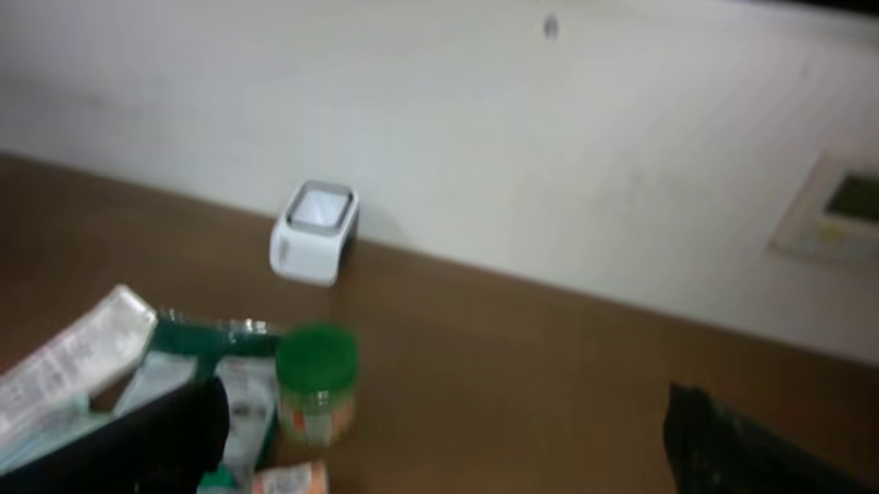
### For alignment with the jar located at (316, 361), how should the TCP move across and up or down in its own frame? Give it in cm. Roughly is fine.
10 cm left, 16 cm down

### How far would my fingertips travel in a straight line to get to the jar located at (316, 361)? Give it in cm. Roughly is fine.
28 cm

